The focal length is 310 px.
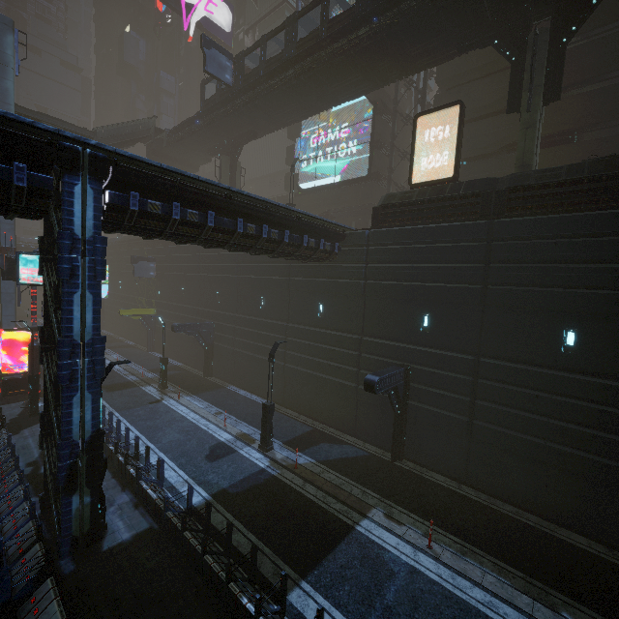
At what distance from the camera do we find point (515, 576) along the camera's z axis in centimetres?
965

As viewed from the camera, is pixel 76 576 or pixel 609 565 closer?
pixel 76 576

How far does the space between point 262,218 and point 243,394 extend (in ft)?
49.7

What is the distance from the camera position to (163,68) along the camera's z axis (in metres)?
64.4

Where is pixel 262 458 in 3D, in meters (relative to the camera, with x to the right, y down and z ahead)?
(-2.31, 7.37, 15.26)

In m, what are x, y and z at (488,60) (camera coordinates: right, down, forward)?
(13.06, -18.13, 22.53)

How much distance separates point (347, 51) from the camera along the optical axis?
752 inches

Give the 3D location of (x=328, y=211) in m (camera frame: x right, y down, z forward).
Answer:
(2.07, -10.78, 34.00)

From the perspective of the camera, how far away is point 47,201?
8383 mm

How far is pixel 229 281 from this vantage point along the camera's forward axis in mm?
25750

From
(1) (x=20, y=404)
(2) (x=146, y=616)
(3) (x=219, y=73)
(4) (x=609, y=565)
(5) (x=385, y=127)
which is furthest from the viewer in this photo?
(5) (x=385, y=127)

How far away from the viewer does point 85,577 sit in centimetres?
877

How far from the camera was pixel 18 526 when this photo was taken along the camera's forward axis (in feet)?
31.4

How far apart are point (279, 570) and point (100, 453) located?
6583 mm

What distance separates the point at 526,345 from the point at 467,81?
2338 cm

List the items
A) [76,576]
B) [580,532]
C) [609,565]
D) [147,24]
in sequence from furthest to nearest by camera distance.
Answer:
1. [147,24]
2. [580,532]
3. [609,565]
4. [76,576]

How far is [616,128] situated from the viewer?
63.2 feet

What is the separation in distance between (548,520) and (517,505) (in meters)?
1.06

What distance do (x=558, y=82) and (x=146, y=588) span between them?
25.4 m

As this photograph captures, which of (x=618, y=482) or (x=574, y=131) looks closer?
(x=618, y=482)

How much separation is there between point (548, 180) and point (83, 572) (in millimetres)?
20799

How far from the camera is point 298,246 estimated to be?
52.0 ft

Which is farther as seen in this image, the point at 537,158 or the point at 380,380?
the point at 537,158
